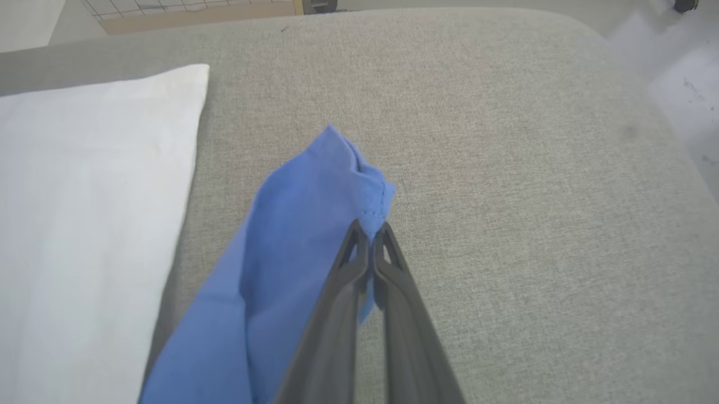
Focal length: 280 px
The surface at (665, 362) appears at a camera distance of 15.1 centimeters.
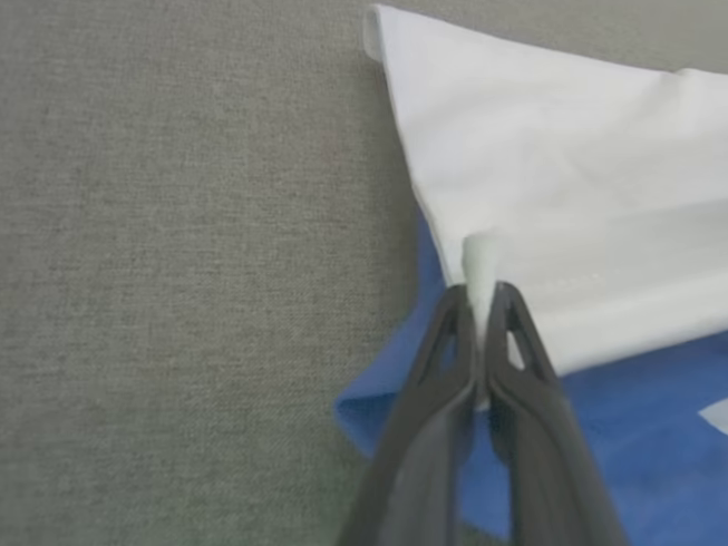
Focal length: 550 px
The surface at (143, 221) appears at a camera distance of 17.3 centimeters.
